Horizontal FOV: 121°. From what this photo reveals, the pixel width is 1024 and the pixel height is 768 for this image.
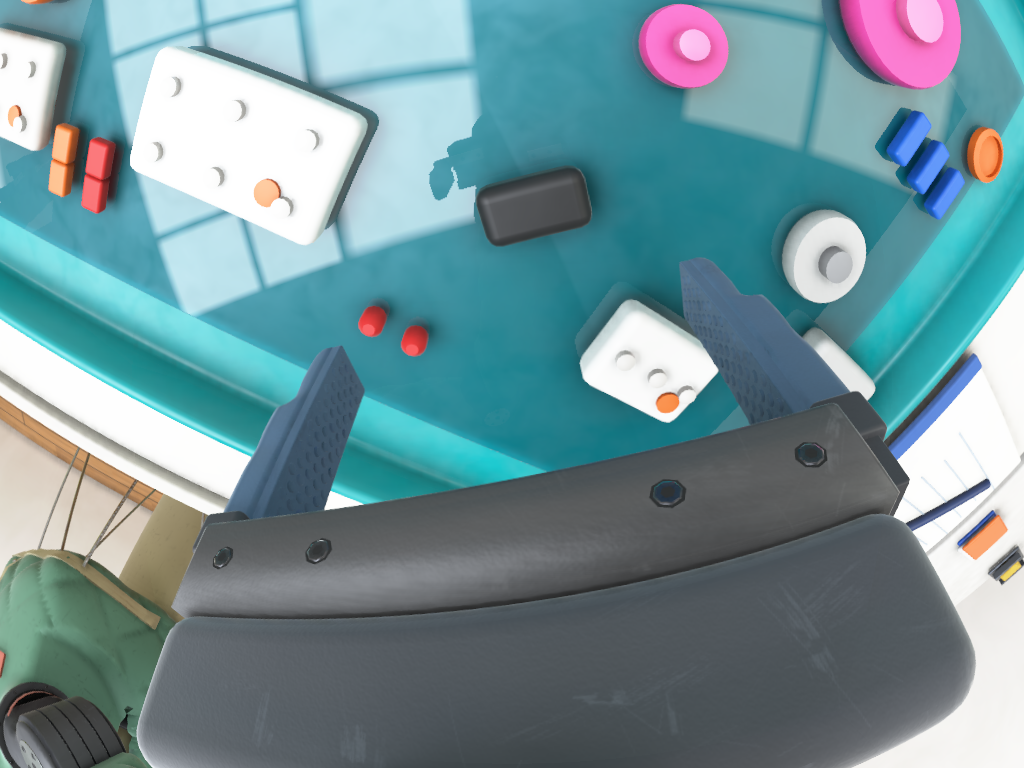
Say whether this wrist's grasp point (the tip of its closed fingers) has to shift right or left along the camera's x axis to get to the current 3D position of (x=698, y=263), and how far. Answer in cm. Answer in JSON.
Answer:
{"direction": "right", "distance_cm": 5.5}

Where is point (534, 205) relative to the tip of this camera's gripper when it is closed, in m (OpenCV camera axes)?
(0.012, -0.075, 0.089)

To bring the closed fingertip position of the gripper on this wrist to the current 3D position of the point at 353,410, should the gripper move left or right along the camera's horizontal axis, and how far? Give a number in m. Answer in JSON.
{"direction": "left", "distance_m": 0.051}

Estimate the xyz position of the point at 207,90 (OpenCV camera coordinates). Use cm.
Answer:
(-16.1, -15.5, 18.7)

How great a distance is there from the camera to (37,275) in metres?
0.267

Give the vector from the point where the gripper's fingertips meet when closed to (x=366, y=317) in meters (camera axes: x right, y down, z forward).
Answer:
(-0.089, -0.023, 0.135)

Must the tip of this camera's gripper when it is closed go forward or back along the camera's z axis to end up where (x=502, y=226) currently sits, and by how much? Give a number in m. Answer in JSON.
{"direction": "forward", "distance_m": 0.095}

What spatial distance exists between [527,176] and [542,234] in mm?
33

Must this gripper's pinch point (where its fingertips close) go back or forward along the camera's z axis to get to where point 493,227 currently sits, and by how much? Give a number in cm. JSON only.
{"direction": "forward", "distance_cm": 9.6}

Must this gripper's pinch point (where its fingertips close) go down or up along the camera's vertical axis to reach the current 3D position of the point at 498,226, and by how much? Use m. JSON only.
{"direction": "up", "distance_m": 0.066}

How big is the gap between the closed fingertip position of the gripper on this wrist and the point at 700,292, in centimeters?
5.9

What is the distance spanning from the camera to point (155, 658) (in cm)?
53.2

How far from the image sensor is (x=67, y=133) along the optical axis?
194mm

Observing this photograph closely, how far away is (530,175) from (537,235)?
0.033m

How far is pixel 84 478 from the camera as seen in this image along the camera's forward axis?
1.494m

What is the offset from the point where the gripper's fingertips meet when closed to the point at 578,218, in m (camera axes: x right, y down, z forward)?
(0.036, -0.070, 0.093)

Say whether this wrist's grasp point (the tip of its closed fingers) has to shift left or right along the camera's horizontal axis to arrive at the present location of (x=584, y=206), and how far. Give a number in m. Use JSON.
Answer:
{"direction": "right", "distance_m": 0.039}

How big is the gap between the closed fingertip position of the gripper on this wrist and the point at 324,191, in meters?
0.150

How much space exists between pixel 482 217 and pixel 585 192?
2.22 inches

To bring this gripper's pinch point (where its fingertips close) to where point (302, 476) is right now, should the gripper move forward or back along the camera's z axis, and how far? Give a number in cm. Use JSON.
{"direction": "back", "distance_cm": 3.9}
